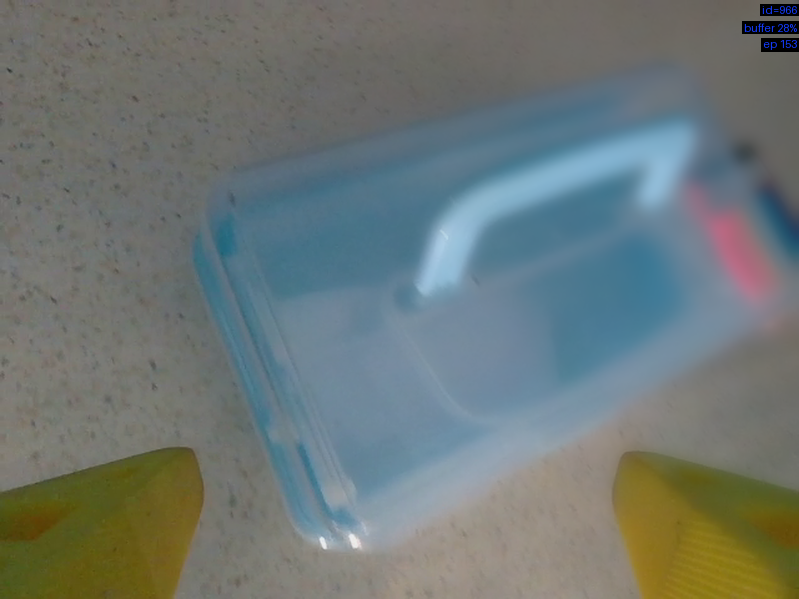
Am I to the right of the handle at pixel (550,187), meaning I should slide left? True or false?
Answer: false
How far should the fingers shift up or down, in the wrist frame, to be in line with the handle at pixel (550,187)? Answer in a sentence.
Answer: Looking through the wrist camera, the vertical separation between the gripper's forward line and the handle at pixel (550,187) is 3.2 centimeters up.
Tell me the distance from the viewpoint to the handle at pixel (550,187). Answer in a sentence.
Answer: From where the picture was taken, the handle at pixel (550,187) is about 16.2 centimeters away.
